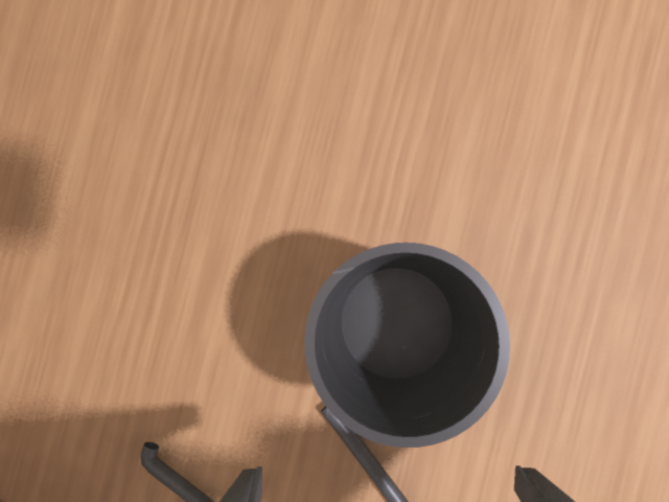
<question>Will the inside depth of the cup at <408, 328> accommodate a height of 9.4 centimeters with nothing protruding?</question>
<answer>Nope</answer>
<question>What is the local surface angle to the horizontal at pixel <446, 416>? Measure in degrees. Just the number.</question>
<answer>88</answer>
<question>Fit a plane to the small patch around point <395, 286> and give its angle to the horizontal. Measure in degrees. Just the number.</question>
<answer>0</answer>
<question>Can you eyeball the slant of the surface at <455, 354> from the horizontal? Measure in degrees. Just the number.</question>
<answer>84</answer>
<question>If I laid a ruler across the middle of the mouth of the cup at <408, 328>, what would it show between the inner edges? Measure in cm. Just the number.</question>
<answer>5.0</answer>
